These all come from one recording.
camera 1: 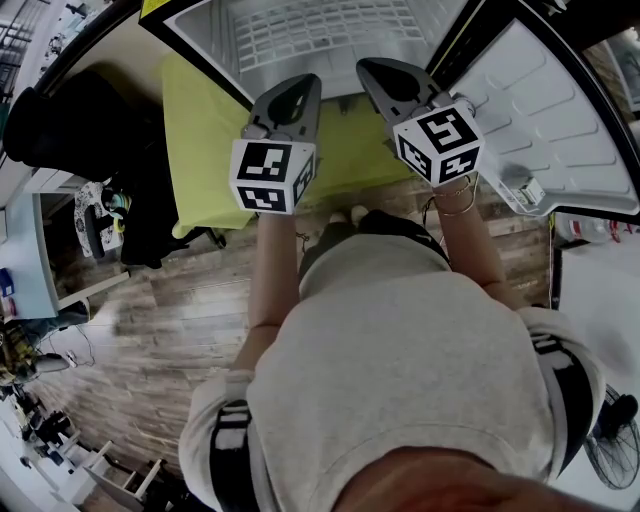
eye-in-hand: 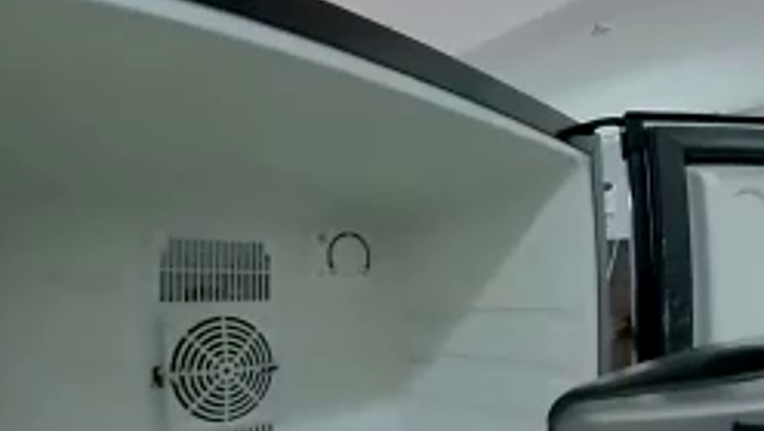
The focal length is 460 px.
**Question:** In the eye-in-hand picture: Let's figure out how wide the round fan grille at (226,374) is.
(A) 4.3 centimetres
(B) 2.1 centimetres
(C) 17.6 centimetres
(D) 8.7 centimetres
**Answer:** D

